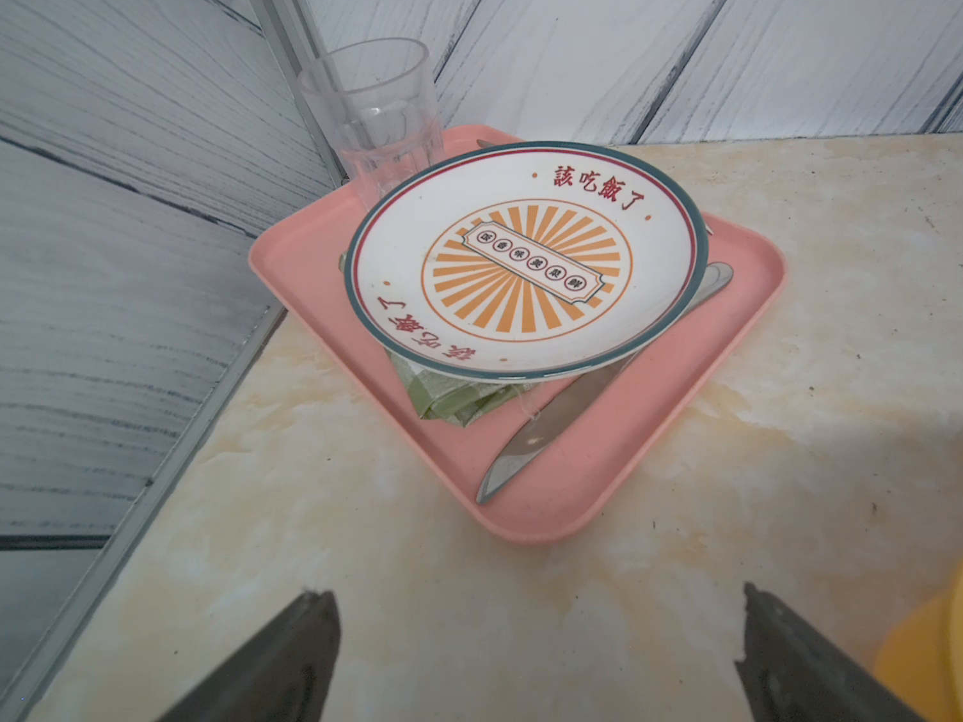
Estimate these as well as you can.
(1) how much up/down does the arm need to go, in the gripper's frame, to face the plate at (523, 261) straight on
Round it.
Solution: up: 2 cm
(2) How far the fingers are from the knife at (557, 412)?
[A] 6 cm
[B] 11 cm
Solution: B
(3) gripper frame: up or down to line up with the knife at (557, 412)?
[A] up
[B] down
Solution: B
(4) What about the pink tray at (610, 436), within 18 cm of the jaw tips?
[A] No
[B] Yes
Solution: B
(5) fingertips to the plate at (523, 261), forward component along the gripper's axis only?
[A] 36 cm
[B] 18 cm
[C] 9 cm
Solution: B
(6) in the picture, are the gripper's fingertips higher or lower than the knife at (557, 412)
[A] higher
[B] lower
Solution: B
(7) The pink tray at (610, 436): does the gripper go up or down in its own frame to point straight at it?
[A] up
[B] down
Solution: B
